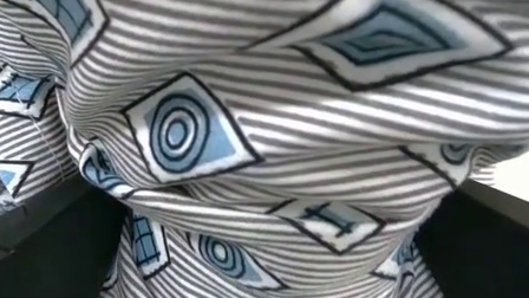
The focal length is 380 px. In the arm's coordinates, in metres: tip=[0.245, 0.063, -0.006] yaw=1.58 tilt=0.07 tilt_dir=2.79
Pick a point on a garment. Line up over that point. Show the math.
Garment: pixel (276, 54)
Where the gripper would land: (266, 170)
Gap right in the image ≈ -0.004 m
Gap up in the image ≈ 0.040 m
Image right, in the arm's axes = (cos(yaw), sin(yaw)) = (cos(1.58), sin(1.58)) = (-0.009, 1.000)
Image up, in the arm's axes = (-sin(yaw), cos(yaw)) = (-1.000, -0.009)
Move = gap right · image right + gap up · image up = -0.004 · (-0.009, 1.000) + 0.040 · (-1.000, -0.009) = (-0.040, -0.004) m
Goal = tip + move = (0.245, 0.063) + (-0.040, -0.004) = (0.205, 0.059) m
Length of the move = √((-0.040)² + (-0.004)²) = 0.040 m
Lined up before the move (within 0.02 m)? 0.040 ≥ 0.02, so no
